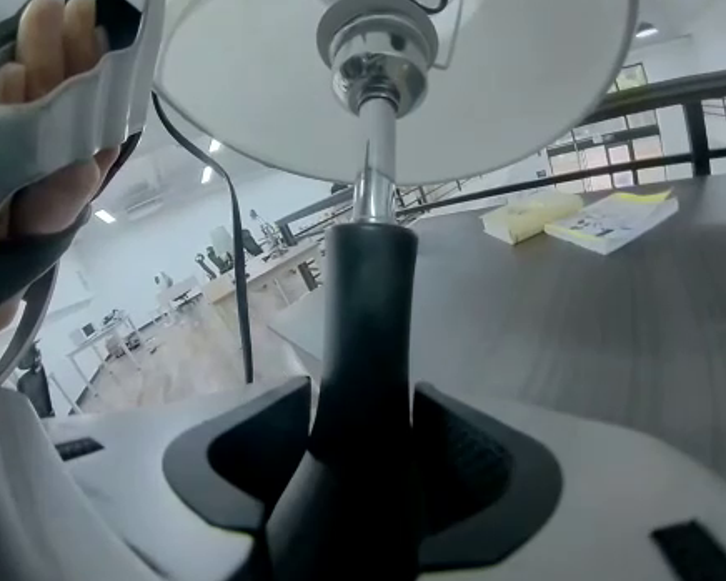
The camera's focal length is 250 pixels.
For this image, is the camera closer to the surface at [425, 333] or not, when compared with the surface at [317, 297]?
yep
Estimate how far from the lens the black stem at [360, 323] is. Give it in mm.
85 mm
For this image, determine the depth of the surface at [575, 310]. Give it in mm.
286 mm
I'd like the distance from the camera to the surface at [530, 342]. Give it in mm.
288 mm
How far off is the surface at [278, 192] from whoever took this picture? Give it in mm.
4339 mm
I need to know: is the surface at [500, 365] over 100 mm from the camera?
yep
